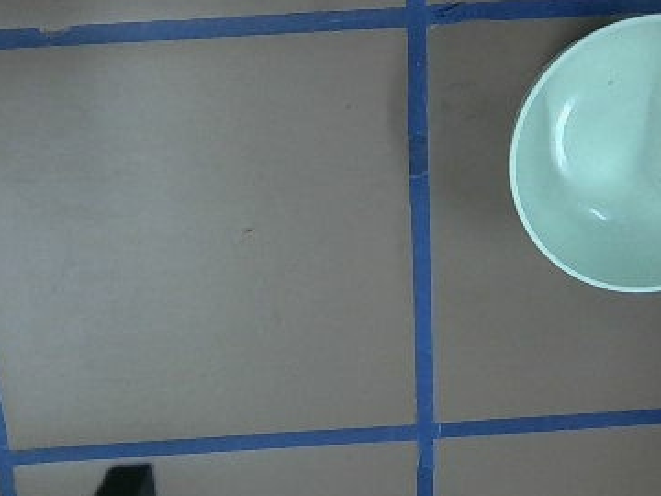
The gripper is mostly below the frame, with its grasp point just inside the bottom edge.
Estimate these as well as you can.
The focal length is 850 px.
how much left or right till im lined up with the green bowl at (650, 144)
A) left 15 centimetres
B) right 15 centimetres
B) right 15 centimetres
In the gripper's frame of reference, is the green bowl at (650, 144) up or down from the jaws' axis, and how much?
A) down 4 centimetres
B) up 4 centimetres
B) up 4 centimetres
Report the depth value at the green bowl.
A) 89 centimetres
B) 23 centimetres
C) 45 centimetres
C) 45 centimetres
